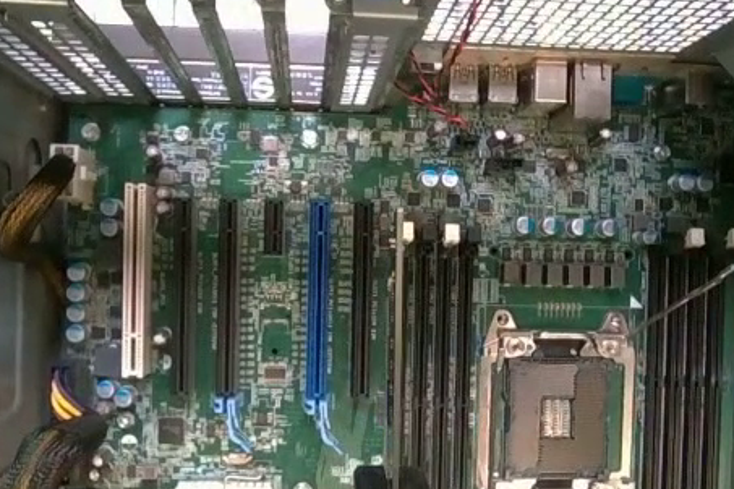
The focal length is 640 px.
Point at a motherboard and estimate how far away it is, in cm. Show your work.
Pixel: (313, 295)
Opposite edges: (64, 333), (730, 331)
Size in pixels = √((730 - 64)² + (333 - 331)²) = 666 px
Physical size ≈ 31.6 cm
Distance from the camera = focal length × physical size / size in pixels = 640 × 31.6 / 666 = 30.4 cm
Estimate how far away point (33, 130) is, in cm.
27.2
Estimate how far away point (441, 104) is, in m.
0.299
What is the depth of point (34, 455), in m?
0.215
